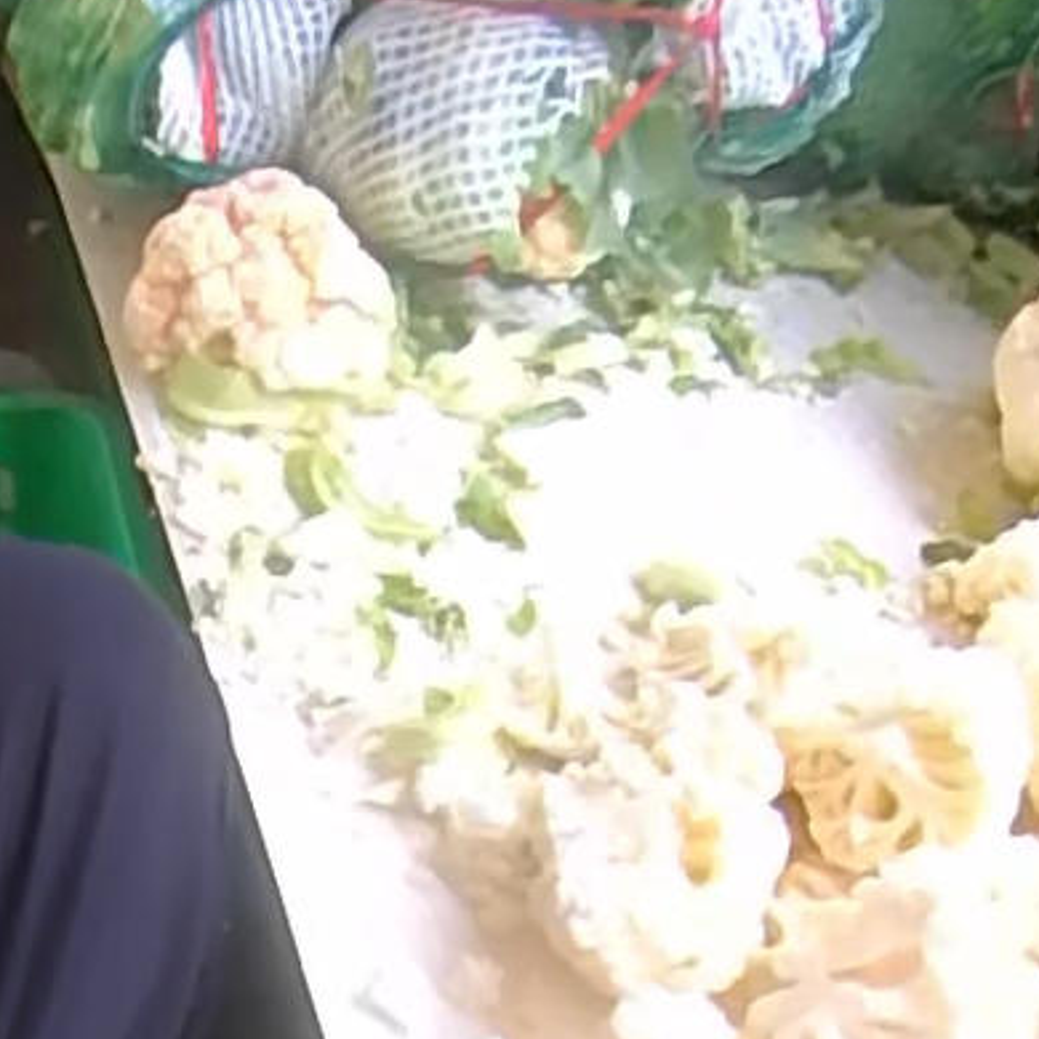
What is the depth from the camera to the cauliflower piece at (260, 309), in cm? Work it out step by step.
Edge pixels: (124, 299), (398, 299)
Physical size across the view ≈ 13.3 cm
Size in pixels = 398 - 124 = 274 px
Focal length ≈ 1640 px
Distance = focal length × physical size / size in pixels = 1640 × 13.3 / 274 = 79.6 cm
